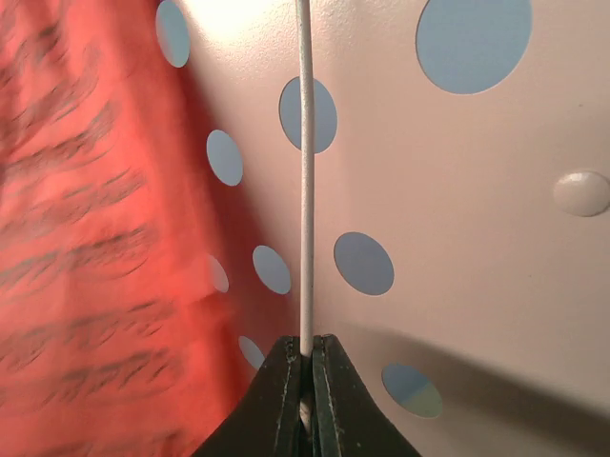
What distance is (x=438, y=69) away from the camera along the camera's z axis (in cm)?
7.2

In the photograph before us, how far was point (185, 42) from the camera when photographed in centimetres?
11.6

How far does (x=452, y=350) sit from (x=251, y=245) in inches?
2.90

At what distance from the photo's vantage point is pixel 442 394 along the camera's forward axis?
0.343 ft

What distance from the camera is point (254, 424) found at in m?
0.055

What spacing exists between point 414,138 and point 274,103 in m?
0.040

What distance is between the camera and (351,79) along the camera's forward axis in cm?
8.5

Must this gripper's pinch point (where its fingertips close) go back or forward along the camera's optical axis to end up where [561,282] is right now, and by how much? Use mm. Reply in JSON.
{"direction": "back", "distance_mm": 25}

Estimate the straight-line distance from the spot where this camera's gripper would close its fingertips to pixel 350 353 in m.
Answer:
0.033

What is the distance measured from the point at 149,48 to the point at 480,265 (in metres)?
0.126

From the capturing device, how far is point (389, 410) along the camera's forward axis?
0.123 metres

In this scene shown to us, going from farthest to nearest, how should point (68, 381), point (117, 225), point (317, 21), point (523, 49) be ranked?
1. point (68, 381)
2. point (117, 225)
3. point (317, 21)
4. point (523, 49)

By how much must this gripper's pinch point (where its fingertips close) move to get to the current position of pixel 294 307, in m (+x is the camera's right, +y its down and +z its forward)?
(-0.004, -0.004, 0.038)

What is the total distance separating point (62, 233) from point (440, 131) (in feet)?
0.596

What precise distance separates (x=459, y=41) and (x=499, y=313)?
0.057m

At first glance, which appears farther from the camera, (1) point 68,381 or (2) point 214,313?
(1) point 68,381

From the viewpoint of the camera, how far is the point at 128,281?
0.559ft

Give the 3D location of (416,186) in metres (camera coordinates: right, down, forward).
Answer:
(0.025, -0.009, 0.084)

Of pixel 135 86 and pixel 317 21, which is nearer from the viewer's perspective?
pixel 317 21

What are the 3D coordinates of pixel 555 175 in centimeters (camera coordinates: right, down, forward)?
(4.4, -0.9, 6.5)

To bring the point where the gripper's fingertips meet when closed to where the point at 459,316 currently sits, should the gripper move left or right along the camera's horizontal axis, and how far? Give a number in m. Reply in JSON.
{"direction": "right", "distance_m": 0.037}

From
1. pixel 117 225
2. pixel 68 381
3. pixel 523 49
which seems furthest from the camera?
pixel 68 381

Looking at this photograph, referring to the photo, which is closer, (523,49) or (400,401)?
(523,49)

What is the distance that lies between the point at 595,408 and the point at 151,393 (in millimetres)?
174

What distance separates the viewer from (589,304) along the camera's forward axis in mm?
70

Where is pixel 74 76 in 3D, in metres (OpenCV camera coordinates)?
(-0.096, -0.062, 0.153)

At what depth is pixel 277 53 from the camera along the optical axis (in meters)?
0.093
